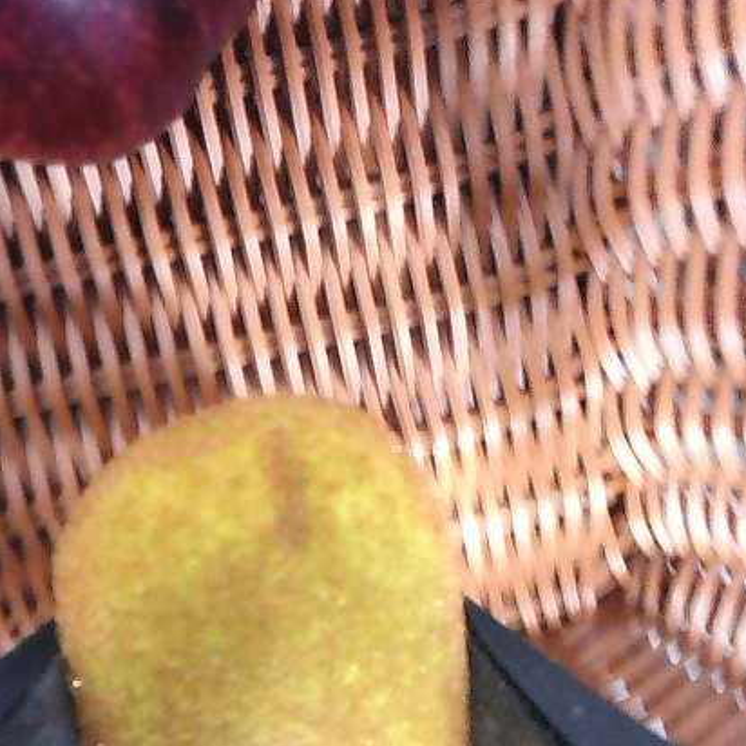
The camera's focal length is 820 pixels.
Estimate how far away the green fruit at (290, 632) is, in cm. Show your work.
Physical size ~ 4.8 cm
Edge pixels: (66, 651), (463, 618)
Apparent size = sqrt((463 - 66)**2 + (651 - 618)**2) = 398 px
Distance = focal length * physical size / apparent size = 820 * 4.8 / 398 = 9.9 cm
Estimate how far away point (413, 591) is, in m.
0.095
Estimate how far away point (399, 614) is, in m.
0.094
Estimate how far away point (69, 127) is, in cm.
9.8
